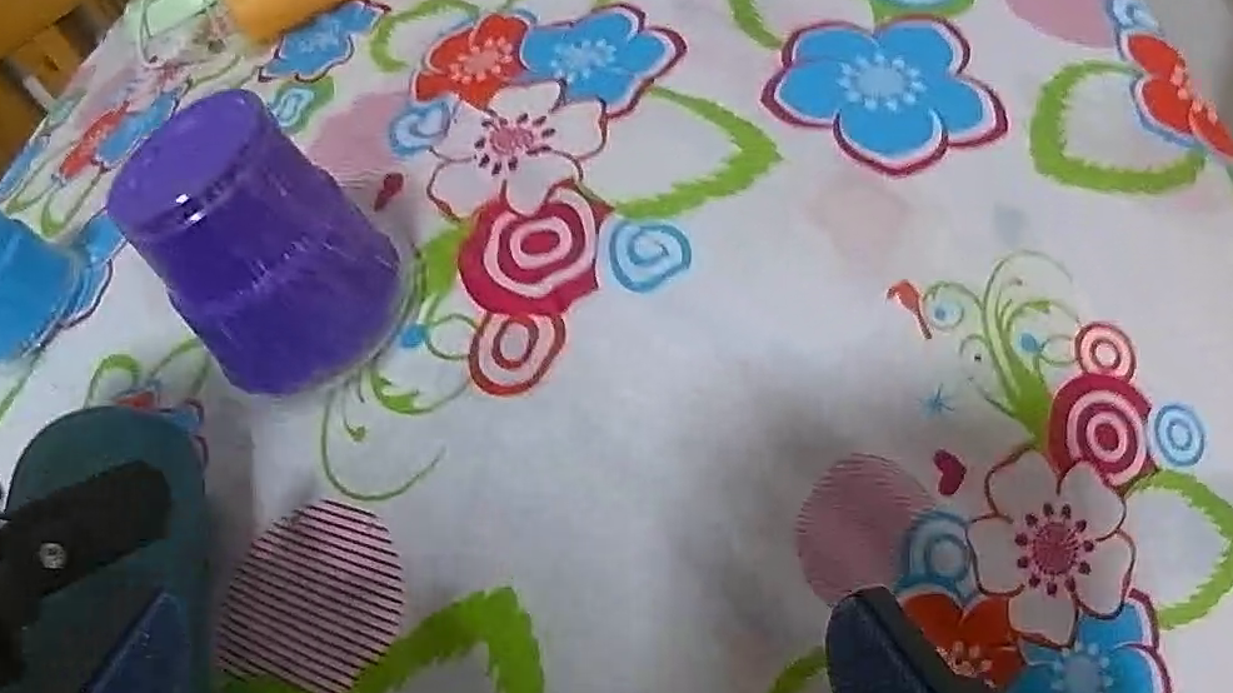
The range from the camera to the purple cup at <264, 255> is twenty centimetres.
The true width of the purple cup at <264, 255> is six centimetres.
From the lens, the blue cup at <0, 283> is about thirty centimetres away.
